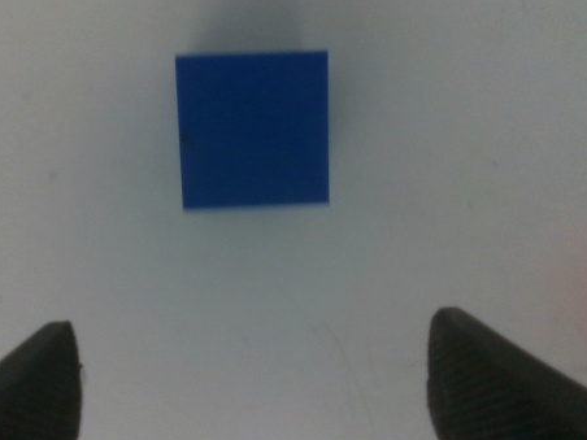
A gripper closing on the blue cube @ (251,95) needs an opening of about 4.8 centimeters.
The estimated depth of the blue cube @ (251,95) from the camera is 19.2 centimeters.
